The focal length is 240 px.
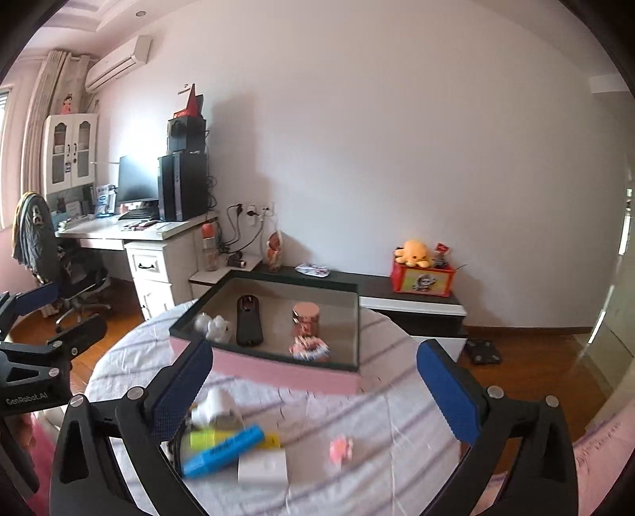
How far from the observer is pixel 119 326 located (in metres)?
1.338

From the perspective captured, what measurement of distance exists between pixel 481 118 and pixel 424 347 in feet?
5.331

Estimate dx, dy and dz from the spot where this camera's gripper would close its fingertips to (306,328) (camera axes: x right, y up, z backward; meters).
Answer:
(-0.011, -0.054, -0.260)

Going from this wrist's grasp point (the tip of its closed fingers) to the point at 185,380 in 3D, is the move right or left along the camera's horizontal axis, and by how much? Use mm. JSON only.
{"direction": "left", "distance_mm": 50}

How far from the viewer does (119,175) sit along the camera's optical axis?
1.275 m

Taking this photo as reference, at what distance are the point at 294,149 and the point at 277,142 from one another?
110 mm

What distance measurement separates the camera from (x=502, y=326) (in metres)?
1.451

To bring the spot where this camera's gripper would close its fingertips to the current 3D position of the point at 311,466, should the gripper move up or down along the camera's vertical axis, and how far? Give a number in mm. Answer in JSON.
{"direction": "down", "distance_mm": 170}

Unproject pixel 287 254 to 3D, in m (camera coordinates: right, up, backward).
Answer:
(-0.156, 0.108, -1.485)

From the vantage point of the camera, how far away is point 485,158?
1.080 m

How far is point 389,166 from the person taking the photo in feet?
3.985

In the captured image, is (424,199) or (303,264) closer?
(424,199)

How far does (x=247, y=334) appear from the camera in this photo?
1.273 feet

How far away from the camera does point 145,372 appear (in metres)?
0.286

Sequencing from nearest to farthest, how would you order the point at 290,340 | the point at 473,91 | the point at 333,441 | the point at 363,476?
the point at 363,476
the point at 333,441
the point at 290,340
the point at 473,91

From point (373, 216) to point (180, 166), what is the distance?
107.8cm

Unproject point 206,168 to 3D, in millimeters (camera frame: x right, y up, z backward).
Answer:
(-628, 614, -1259)

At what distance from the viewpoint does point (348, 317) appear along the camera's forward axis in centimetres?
47.2

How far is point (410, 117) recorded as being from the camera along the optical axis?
3.565 ft

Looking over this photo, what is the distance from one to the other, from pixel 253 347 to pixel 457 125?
1508 millimetres

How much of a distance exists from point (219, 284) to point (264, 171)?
105.2 centimetres

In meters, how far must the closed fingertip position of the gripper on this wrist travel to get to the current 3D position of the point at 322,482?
0.186

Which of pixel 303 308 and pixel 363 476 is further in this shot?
pixel 303 308

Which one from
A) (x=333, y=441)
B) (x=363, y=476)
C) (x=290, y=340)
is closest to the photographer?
(x=363, y=476)

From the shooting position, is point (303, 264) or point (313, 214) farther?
point (303, 264)

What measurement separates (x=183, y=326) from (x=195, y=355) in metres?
0.306

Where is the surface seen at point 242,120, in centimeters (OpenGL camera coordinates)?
(-41.7, 89.9, -121.5)
